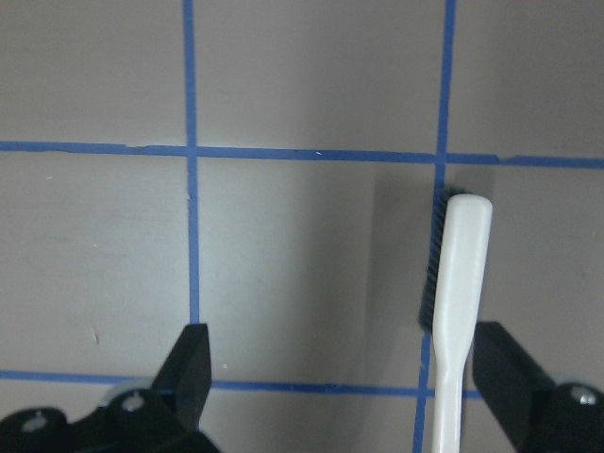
Operator: Estimate how far from the lens the spot at pixel <60, 108> is. Tell me briefly.
Robot: Somewhere near 42.1cm.
Operator: Camera-to-spot at pixel <264, 16> range? Answer in a sentence.
Robot: I'd say 40.5cm.
Operator: How far is the spot at pixel <586, 327> to the spot at pixel <60, 108>? Tell me briefly.
Robot: Roughly 56.5cm in a straight line.
Operator: What is the direct line distance between the spot at pixel <264, 16> and the spot at pixel <107, 343>? Tell me briefly.
Robot: ~36.1cm
